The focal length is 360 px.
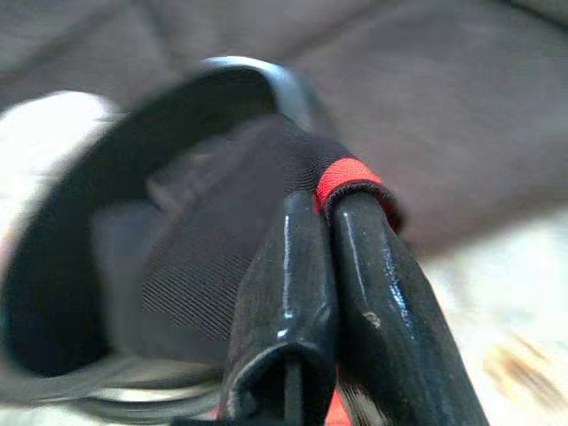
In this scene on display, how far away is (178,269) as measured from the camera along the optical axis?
123mm

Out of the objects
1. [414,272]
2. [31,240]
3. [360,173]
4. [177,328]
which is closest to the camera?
[414,272]

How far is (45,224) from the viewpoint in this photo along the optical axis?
12.73 inches

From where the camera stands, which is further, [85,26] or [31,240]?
[85,26]

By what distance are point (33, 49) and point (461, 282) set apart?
43.83 inches

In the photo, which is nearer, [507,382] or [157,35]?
[507,382]

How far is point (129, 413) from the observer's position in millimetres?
206

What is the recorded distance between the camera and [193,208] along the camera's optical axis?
13.8 cm

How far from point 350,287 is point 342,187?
0.03m

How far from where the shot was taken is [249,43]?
0.85 meters

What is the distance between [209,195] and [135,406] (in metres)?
0.15

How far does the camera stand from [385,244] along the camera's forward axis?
65 mm

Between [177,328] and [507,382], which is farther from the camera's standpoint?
[507,382]

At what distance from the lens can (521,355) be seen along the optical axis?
66.6 cm

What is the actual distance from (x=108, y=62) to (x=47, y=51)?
0.487 ft

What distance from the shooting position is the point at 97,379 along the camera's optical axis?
0.19 metres

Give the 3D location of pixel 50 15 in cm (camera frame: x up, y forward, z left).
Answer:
(45.6, 83.9, 54.7)

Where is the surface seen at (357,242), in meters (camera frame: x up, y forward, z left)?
(-0.006, 0.066, -0.014)

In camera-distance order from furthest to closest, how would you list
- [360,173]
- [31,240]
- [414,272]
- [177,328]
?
[31,240]
[177,328]
[360,173]
[414,272]

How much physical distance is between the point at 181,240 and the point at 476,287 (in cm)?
79.4

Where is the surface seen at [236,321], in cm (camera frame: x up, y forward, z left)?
(-1.9, 6.1, 0.8)

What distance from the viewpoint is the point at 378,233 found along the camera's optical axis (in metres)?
0.07

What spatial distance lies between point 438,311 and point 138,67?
987 mm
